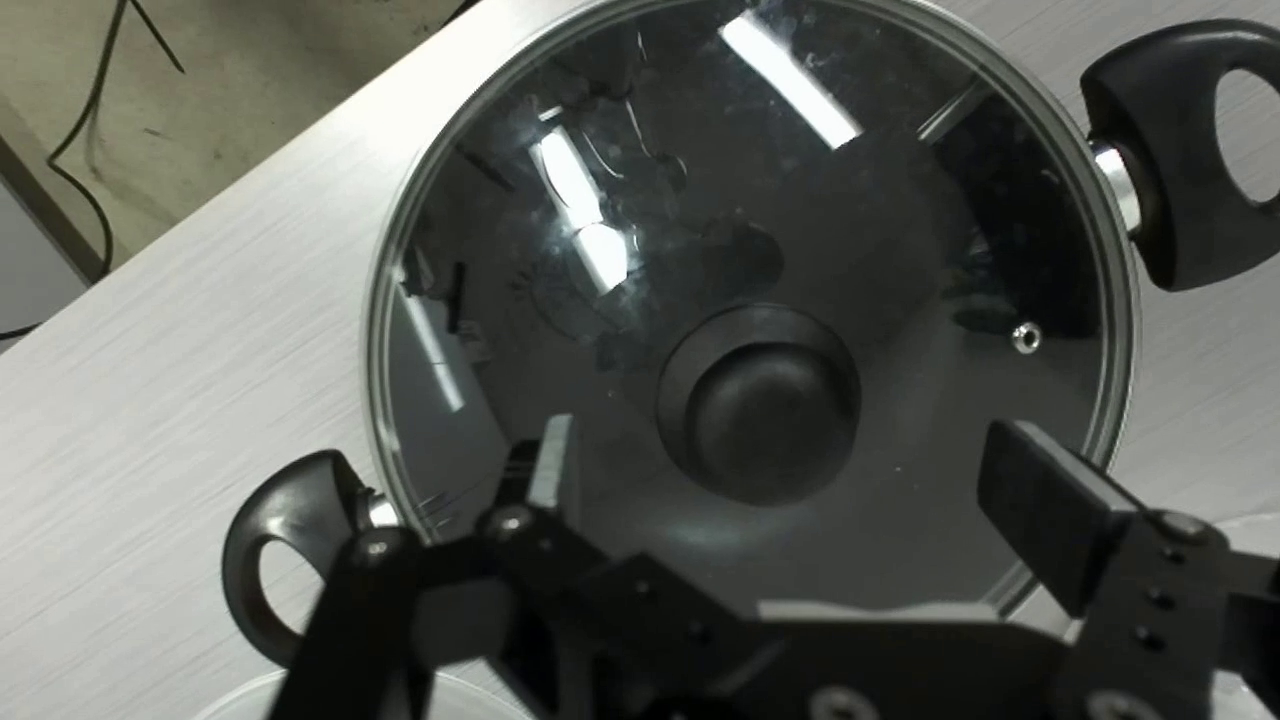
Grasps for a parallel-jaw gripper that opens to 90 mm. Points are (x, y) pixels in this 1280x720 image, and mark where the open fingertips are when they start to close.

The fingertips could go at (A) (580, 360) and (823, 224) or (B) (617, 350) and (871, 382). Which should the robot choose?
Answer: B

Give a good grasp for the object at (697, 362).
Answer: [[625, 436], [864, 316]]

